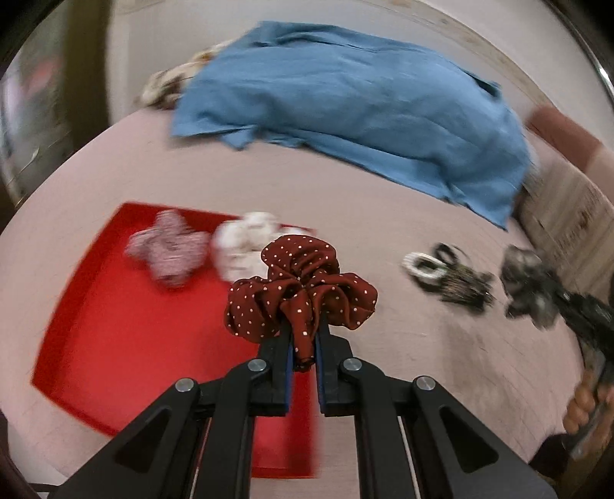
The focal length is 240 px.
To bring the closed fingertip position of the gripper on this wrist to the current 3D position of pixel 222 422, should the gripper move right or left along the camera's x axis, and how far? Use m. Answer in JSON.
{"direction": "left", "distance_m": 0.022}

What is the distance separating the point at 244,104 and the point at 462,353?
0.59 m

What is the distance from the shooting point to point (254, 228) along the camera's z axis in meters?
0.21

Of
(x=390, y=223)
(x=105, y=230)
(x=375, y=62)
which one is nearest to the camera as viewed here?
(x=105, y=230)

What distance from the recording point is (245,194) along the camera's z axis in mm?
326

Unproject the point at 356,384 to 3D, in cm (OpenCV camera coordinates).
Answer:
(1.7, 4.3, 7.0)

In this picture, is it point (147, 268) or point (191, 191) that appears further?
point (191, 191)

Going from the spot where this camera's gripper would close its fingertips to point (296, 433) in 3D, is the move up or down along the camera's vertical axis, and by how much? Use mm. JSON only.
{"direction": "down", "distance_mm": 96}

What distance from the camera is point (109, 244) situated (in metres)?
0.20

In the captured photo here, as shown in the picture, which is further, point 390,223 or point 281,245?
point 390,223

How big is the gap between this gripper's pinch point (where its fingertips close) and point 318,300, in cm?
2.4

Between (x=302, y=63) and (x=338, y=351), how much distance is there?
2.098 ft

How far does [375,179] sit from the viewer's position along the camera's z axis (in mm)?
455

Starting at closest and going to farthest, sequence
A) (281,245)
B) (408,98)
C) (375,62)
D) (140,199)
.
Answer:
(281,245), (140,199), (408,98), (375,62)

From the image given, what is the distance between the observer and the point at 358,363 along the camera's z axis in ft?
0.25

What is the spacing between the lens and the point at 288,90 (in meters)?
0.41

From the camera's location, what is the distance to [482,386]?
192 millimetres

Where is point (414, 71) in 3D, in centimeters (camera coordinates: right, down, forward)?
(27.6, -46.9, 41.0)

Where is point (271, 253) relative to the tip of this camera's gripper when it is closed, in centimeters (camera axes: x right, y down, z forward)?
(-2.0, -3.7, 0.8)

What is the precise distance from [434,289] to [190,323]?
0.29 m

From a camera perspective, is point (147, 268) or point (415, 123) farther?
point (415, 123)

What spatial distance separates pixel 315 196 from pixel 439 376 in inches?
11.96

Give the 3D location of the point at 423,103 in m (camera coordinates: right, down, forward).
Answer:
(0.269, -0.351, 0.406)

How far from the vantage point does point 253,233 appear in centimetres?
21.3

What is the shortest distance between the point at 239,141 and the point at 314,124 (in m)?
0.17

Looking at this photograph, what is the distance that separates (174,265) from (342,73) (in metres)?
0.56

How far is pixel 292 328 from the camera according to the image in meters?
0.10
